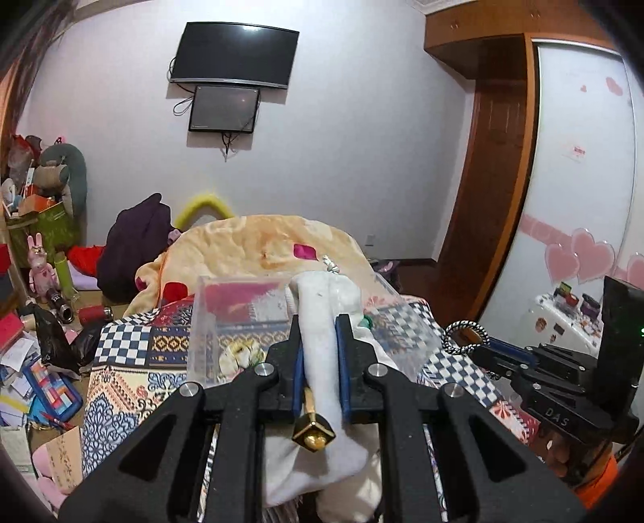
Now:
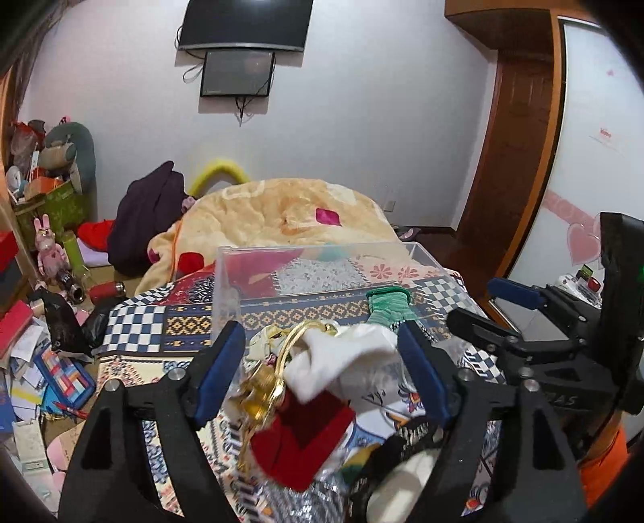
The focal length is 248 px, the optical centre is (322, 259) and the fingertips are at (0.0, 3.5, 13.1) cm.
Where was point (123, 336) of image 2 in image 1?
[113, 349]
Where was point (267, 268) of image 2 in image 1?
[244, 298]
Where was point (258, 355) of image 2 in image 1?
[228, 369]
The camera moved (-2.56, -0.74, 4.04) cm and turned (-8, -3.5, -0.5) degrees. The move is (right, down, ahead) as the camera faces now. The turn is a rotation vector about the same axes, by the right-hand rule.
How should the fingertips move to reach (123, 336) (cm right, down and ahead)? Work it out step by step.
Match in image 1: (113, 349)
Lens distortion: too large to triangulate
Depth by eye ≈ 21.2 cm
Right of the camera ≈ -23.5 cm
Down from the camera ≈ 9.0 cm
From the fingertips = (right, down, depth) − fingertips = (-23.5, 9.0, 21.2) − (0.0, 3.5, 13.1) = (-23.5, 5.5, 8.1) cm
Between the fingers? no
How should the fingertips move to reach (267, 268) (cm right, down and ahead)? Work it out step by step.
Match in image 1: (244, 298)
Lens distortion: too large to triangulate
Depth by eye ≈ 27.8 cm
Right of the camera = (x − centre x) × depth / focal length = (267 − 322) × 27.8 / 248 = -6.2 cm
Down from the camera = (y − centre y) × depth / focal length = (268 − 259) × 27.8 / 248 = 1.0 cm
From the fingertips = (right, down, depth) − fingertips = (-6.2, 1.0, 27.8) − (0.0, 3.5, 13.1) = (-6.2, -2.5, 14.7) cm
Between the fingers? no
